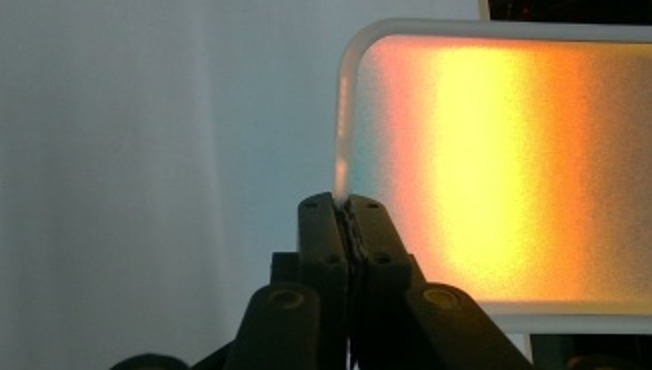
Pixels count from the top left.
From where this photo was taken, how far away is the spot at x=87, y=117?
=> Approximately 5.6 inches.
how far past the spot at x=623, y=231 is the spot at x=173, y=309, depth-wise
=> Approximately 2.3 inches.
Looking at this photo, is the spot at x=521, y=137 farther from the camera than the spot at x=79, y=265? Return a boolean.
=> False
